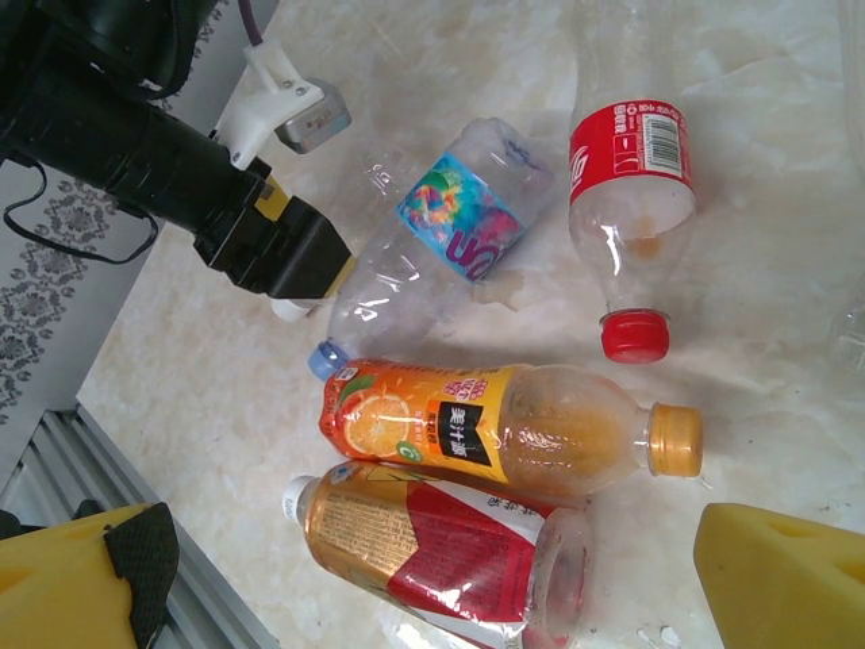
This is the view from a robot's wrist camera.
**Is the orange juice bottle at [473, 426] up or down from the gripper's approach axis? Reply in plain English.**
For pointing at the orange juice bottle at [473, 426], the required vertical shift in the gripper's own frame is down.

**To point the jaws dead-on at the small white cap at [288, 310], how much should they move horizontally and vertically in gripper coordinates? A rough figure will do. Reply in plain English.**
In the end effector's frame, pointing the fingers straight at the small white cap at [288, 310] calls for a shift of 113 mm to the left and 96 mm down.

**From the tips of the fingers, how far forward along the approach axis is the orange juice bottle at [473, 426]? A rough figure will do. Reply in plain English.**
Something like 141 mm.

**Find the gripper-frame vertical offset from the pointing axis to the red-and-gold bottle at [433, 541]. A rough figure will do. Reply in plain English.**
The up/down move of the end effector in its own frame that lines it up with the red-and-gold bottle at [433, 541] is 119 mm down.

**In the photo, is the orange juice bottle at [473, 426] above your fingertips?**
Yes.

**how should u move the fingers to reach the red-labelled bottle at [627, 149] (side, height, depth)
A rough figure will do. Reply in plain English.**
It's 95 mm to the right, 40 mm up and 201 mm forward.

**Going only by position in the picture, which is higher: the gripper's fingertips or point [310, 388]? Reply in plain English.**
Point [310, 388] is higher in the picture.

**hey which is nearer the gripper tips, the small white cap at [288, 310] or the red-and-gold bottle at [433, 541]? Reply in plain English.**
Closest is the red-and-gold bottle.

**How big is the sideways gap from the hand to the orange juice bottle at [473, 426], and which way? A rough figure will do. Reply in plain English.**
Something like 20 mm to the right.

